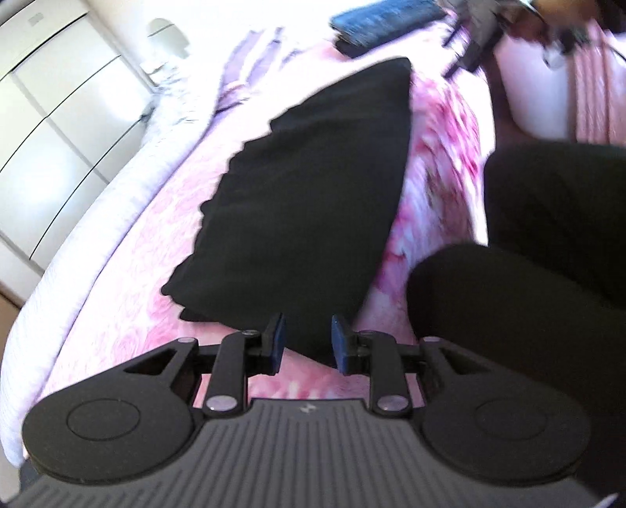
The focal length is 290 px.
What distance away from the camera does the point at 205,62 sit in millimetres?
924

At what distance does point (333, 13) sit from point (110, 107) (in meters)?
2.065

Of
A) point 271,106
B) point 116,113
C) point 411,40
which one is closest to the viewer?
point 411,40

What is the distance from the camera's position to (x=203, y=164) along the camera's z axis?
0.737 metres

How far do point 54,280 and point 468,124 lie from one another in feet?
3.861

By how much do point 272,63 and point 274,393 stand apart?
121.4 cm

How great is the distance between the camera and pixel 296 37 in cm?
104.6

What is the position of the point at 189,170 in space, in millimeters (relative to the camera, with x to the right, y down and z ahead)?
(-341, -253, 783)

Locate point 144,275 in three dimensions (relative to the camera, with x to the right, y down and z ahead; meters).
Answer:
(-0.311, 0.033, 0.505)

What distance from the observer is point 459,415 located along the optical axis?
54 mm

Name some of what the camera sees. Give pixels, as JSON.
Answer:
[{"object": "black garment", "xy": [305, 203]}]

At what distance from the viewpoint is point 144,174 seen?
0.828 meters

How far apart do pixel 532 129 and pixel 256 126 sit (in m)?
1.043

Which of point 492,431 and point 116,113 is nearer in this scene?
point 492,431

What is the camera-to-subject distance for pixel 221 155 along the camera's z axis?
0.686 m

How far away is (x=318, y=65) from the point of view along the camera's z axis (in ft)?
2.604

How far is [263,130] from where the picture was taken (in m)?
0.631

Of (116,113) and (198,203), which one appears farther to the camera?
(116,113)
